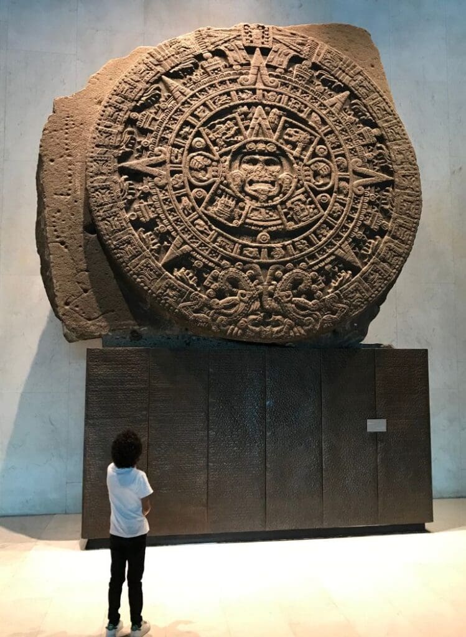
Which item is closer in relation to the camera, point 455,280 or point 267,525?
point 267,525

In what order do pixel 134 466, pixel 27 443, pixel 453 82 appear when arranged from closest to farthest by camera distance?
pixel 134 466 → pixel 27 443 → pixel 453 82

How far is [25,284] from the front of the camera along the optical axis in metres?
4.71

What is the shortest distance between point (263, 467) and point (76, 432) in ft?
6.07

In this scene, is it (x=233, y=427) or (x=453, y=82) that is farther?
(x=453, y=82)

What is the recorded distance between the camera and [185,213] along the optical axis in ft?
11.6

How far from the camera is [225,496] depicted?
3.43 meters

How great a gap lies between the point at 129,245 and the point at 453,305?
326 cm

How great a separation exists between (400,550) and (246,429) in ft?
3.64

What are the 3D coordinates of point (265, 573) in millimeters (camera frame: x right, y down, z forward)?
(166, 1283, 2936)

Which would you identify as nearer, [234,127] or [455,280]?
[234,127]

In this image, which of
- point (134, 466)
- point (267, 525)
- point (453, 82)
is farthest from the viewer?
point (453, 82)

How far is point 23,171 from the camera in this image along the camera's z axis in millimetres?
4758

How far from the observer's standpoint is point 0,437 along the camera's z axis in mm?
4562

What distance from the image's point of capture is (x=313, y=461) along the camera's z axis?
11.6 ft

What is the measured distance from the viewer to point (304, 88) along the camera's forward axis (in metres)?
3.82

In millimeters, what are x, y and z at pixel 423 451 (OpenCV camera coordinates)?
(1214, 851, 3715)

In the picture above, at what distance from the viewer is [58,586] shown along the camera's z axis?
9.16 feet

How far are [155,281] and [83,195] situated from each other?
0.75 m

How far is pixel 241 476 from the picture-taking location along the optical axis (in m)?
3.46

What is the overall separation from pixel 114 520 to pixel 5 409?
108 inches

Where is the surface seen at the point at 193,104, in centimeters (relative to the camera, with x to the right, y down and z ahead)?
(-25, -134, 365)

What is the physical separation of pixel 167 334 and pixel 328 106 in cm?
183
